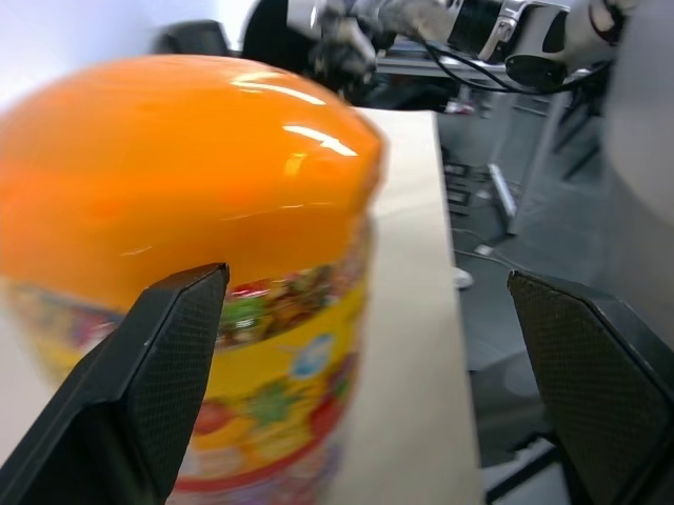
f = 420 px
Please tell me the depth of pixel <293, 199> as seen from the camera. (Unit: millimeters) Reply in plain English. Estimated at 97 mm.
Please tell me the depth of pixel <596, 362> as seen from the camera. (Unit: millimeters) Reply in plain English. Estimated at 70 mm.
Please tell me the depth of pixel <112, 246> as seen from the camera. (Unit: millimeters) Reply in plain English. Estimated at 85 mm.
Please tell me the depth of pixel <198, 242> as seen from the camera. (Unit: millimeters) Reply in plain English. Estimated at 89 mm.
